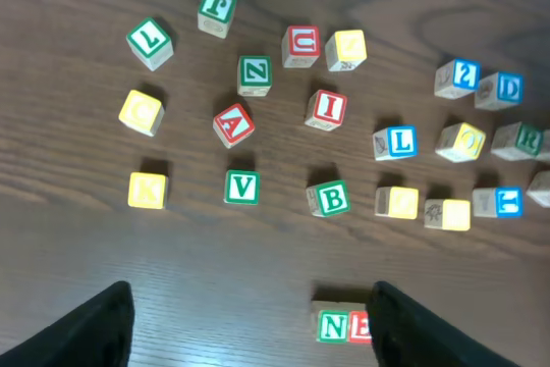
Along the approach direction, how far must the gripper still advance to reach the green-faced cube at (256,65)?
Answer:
261 mm ahead.
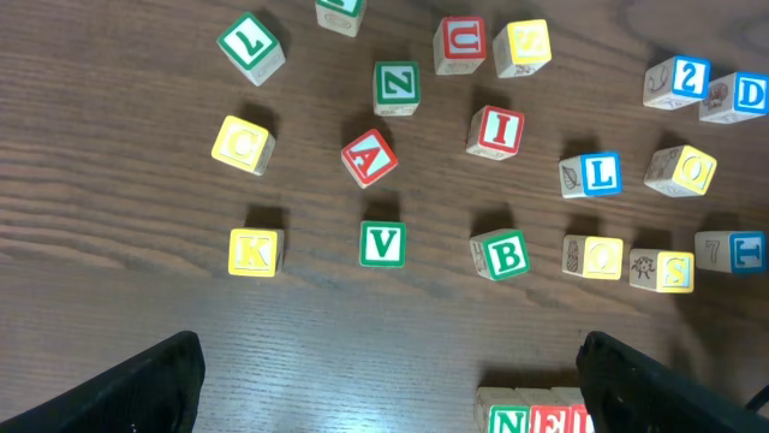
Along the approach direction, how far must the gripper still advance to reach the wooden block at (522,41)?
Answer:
232 mm ahead.
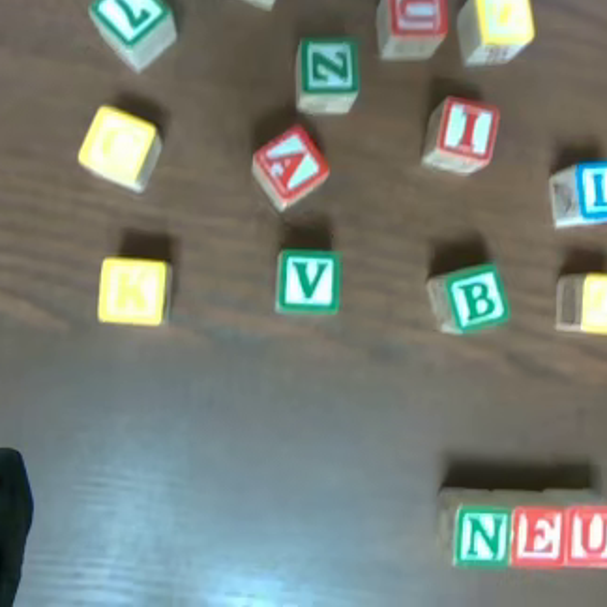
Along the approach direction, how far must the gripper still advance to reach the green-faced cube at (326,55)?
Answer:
258 mm ahead.
